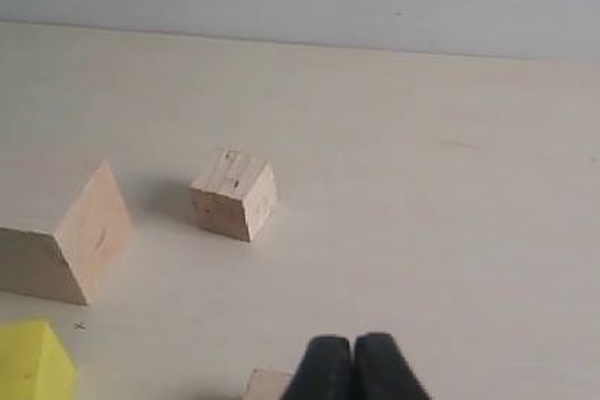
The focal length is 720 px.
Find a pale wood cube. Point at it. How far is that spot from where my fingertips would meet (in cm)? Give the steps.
Where the fingertips would meet: pixel (353, 391), depth: about 12.0 cm
Pale wood cube: pixel (236, 187), depth: about 55.6 cm
Forward = object depth - fingertip depth = 55.6 - 12.0 = 43.6 cm
Right of the fingertips: about -8.4 cm
Down from the fingertips: about -3.4 cm
Straight-line distance = sqrt(forward^2 + right^2 + down^2) = sqrt(43.6^2 + (-8.4)^2 + (-3.4)^2) = 44.5 cm
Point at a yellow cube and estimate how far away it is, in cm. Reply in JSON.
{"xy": [3, 396], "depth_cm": 42.6}
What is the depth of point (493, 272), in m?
0.54
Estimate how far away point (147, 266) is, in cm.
57.0
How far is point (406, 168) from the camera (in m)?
0.63
